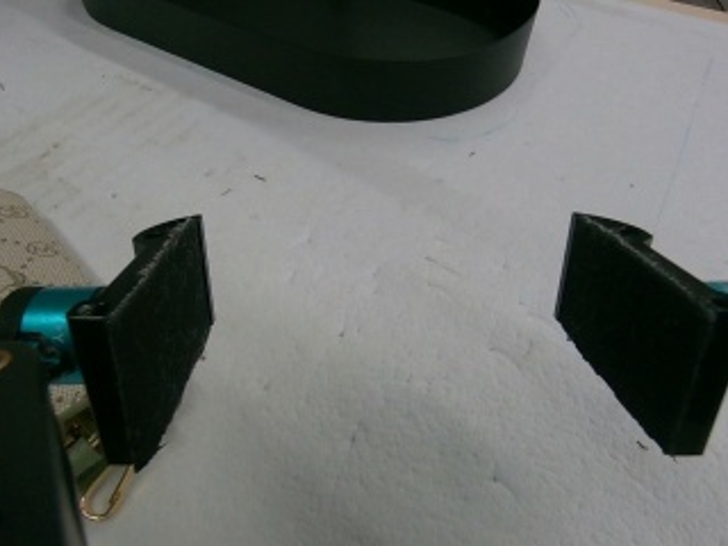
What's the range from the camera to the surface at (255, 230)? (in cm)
~17.9 cm

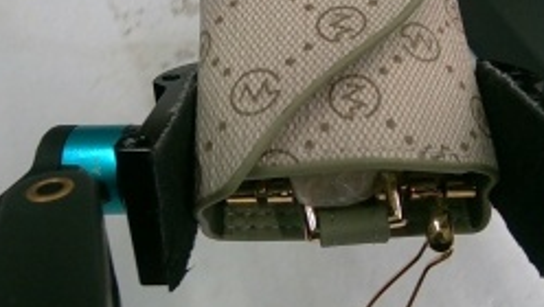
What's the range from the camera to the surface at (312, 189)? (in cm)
~9.0 cm

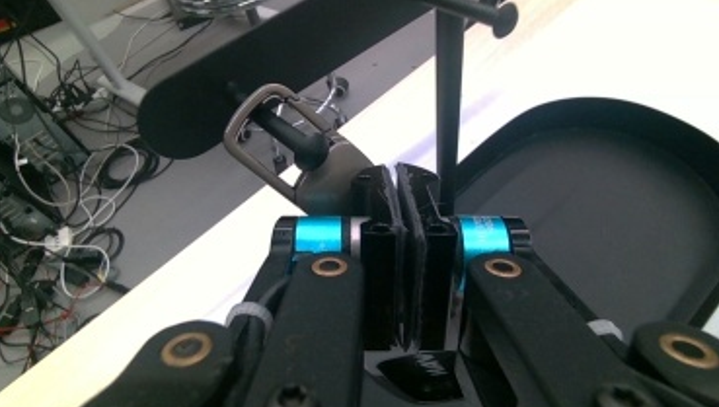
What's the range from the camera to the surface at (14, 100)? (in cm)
~114.8 cm

